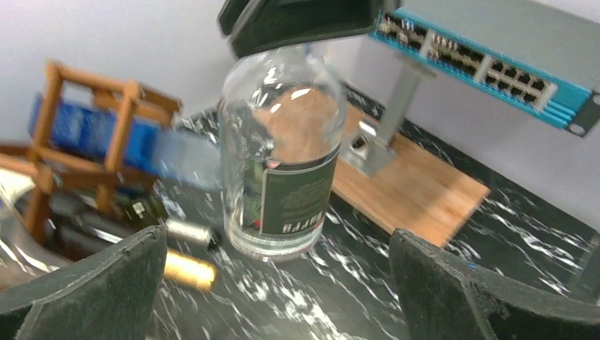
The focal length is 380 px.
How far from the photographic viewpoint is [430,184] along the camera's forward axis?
27.83 inches

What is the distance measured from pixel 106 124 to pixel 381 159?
480mm

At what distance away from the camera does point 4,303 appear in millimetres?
69

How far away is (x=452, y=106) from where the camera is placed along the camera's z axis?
2.618 feet

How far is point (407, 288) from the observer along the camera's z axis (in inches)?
5.03

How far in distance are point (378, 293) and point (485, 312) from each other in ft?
1.631

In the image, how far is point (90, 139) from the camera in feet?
1.592

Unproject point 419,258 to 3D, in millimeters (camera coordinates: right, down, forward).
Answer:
(37, 28, 117)

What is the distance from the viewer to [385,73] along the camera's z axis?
0.885m

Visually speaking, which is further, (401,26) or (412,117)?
(412,117)

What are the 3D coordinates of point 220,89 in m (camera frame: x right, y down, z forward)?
(-0.171, -0.172, 0.811)

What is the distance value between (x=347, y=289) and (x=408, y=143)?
36.3cm

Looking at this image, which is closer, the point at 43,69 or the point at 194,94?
the point at 43,69

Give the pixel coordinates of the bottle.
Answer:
(281, 159)

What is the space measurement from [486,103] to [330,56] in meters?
0.409

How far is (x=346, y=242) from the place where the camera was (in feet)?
1.982

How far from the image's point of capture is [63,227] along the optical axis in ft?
1.232

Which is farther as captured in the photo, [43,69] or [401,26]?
[43,69]
